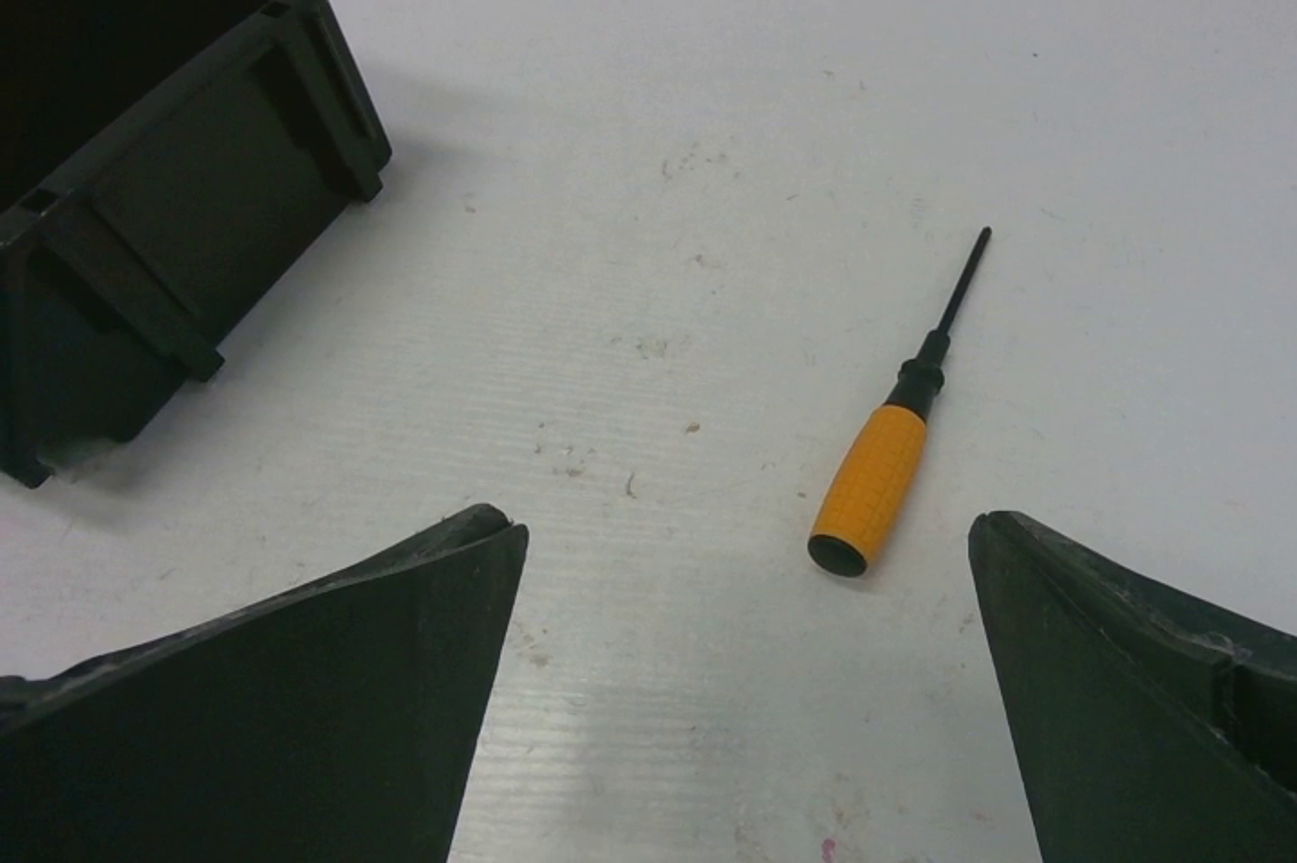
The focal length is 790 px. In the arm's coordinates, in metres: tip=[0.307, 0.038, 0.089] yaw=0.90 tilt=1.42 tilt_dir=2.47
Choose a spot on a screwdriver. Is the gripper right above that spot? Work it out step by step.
Screwdriver: at (877, 477)
Where the gripper would land: (733, 653)
Offset right in the image ≈ 0.042 m
Offset up in the image ≈ 0.047 m
Image right, in the arm's axes = (cos(yaw), sin(yaw)) = (cos(0.90), sin(0.90)) = (0.622, 0.783)
Image up, in the arm's axes = (-sin(yaw), cos(yaw)) = (-0.783, 0.622)
Move = offset right × image right + offset up × image up = 0.042 × (0.622, 0.783) + 0.047 × (-0.783, 0.622) = (-0.011, 0.062) m
Target = tip + move = (0.307, 0.038) + (-0.011, 0.062) = (0.296, 0.100) m
Length of the move = √((-0.011)² + 0.062²) = 0.063 m
Lined up (within 0.02 m)? 0.063 ≥ 0.02, so no
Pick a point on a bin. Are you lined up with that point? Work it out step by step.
Bin: at (163, 195)
Where the gripper would land: (733, 653)
Offset right in the image ≈ -0.167 m
Offset up in the image ≈ 0.109 m
Image right, in the arm's axes = (cos(yaw), sin(yaw)) = (cos(0.90), sin(0.90)) = (0.622, 0.783)
Image up, in the arm's axes = (-sin(yaw), cos(yaw)) = (-0.783, 0.622)
Move = offset right × image right + offset up × image up = -0.167 × (0.622, 0.783) + 0.109 × (-0.783, 0.622) = (-0.189, -0.063) m
Target = tip + move = (0.307, 0.038) + (-0.189, -0.063) = (0.118, -0.025) m
Length of the move = √((-0.189)² + (-0.063)²) = 0.199 m
Lined up (within 0.02 m)? 0.199 ≥ 0.02, so no
